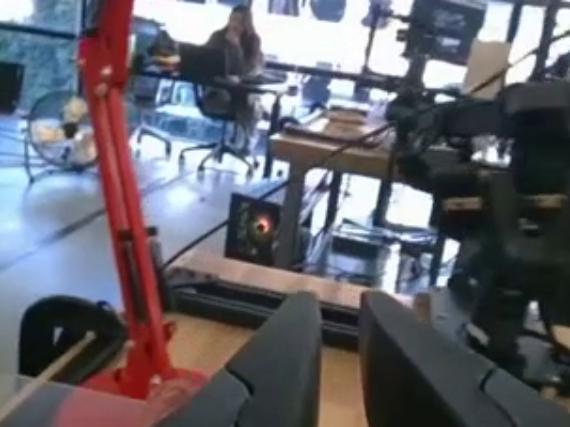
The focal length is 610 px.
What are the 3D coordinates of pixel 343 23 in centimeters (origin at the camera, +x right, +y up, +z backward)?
(38.2, 124.1, -398.5)

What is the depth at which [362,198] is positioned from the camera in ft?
11.098

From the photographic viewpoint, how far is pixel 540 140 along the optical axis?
488mm

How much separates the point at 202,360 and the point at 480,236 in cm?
28.7

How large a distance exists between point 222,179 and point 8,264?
172.7cm

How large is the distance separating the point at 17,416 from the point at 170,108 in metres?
4.016

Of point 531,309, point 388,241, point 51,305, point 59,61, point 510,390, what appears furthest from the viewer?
point 59,61

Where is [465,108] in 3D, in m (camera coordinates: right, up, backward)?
(0.195, 0.114, -0.659)

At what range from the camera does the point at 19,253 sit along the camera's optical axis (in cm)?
285.7

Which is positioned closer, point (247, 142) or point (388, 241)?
point (388, 241)

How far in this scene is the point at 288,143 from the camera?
74.76 inches

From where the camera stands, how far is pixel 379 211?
3186 millimetres

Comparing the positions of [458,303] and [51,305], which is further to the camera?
[458,303]

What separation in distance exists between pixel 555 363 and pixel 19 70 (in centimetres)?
470.4

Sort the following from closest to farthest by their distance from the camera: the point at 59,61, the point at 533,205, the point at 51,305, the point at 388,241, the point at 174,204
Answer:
1. the point at 533,205
2. the point at 51,305
3. the point at 388,241
4. the point at 174,204
5. the point at 59,61

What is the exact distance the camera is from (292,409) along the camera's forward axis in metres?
0.065

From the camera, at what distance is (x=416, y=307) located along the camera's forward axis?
0.744 meters

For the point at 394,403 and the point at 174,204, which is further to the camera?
the point at 174,204

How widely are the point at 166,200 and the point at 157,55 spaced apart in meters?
0.905

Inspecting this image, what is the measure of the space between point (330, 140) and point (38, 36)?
3359 mm

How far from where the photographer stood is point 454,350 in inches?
3.15

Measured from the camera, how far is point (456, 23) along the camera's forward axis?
270.2 centimetres

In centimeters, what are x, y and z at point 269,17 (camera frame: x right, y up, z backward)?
(-10.0, 131.3, -409.7)
